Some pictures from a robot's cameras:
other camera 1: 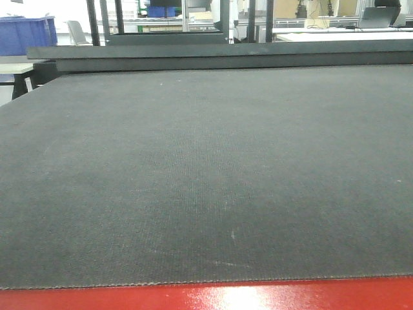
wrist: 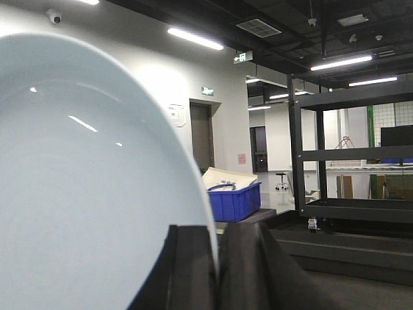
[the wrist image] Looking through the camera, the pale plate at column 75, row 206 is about 162 mm away.
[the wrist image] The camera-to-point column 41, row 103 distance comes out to 170 mm.
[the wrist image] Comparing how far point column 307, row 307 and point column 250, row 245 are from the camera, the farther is point column 250, row 245.
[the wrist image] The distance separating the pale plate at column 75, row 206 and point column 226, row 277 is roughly 96 mm.
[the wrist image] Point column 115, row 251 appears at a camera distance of 154 mm.
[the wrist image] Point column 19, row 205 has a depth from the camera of 167 mm.
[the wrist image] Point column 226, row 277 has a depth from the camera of 89 mm.
